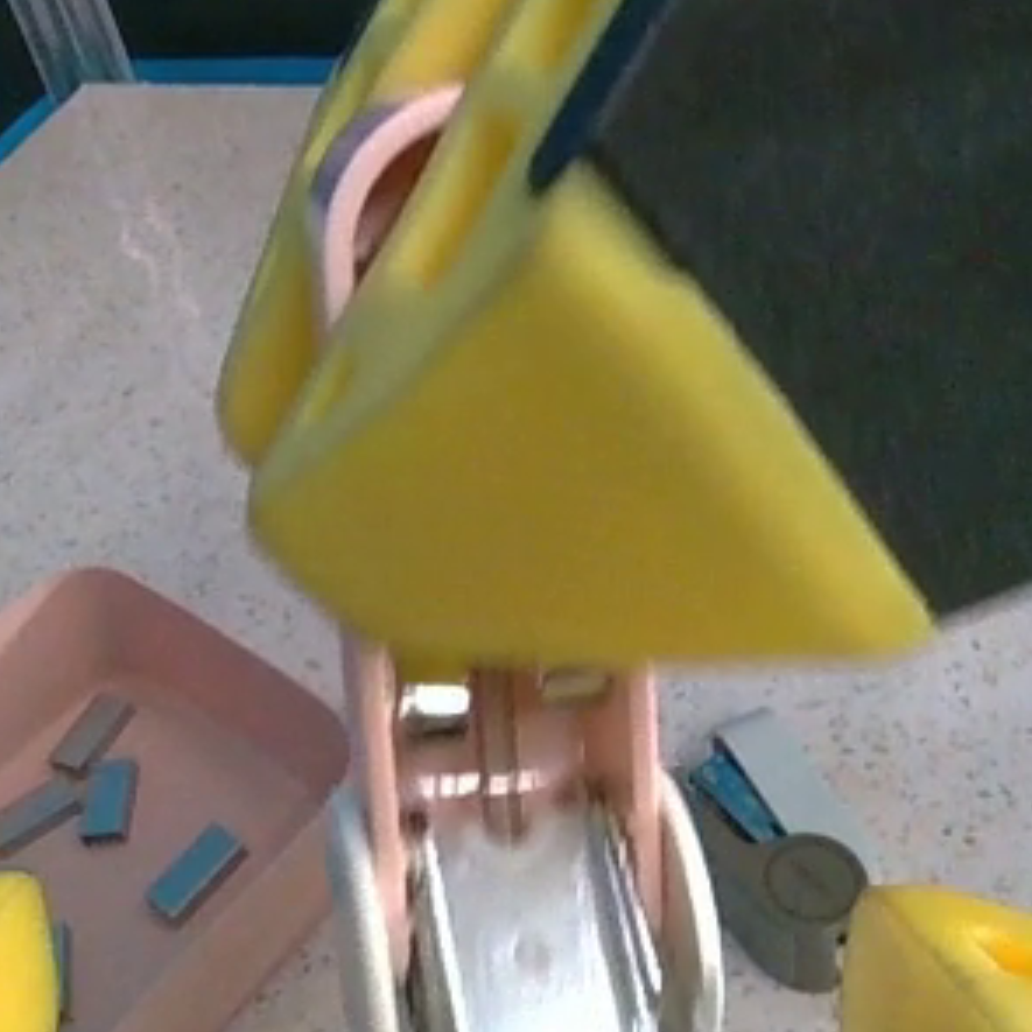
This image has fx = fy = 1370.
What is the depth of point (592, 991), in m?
0.10
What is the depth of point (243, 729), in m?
0.40
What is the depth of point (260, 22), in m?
0.76
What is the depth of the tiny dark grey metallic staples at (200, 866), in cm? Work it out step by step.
Real span ≈ 2.9 cm
Opposite edges: (154, 913), (233, 834)
Apparent span = √((233 - 154)² + (913 - 834)²) = 112 px
Depth = focal length · real span / apparent span = 1370 · 2.9 / 112 = 35.5 cm
